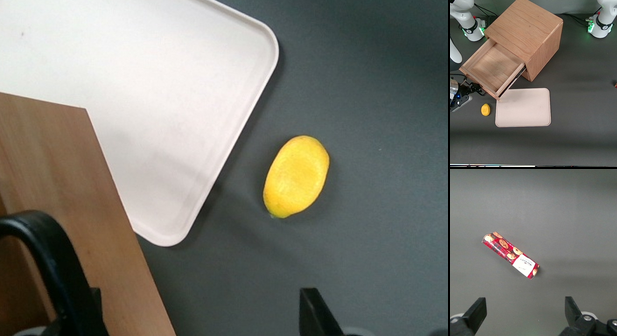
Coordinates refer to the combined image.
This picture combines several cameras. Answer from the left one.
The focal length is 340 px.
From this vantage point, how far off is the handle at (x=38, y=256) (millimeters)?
Depth: 112 mm.

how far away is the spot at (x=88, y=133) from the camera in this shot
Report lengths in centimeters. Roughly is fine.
The depth is 22 cm.

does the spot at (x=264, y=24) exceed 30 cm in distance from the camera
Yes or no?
yes

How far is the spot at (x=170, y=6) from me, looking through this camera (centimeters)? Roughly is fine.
It's 38 cm away.

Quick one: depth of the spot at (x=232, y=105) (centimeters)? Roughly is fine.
It's about 37 cm away.

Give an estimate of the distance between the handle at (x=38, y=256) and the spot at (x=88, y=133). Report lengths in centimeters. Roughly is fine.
Somewhere around 12 cm.

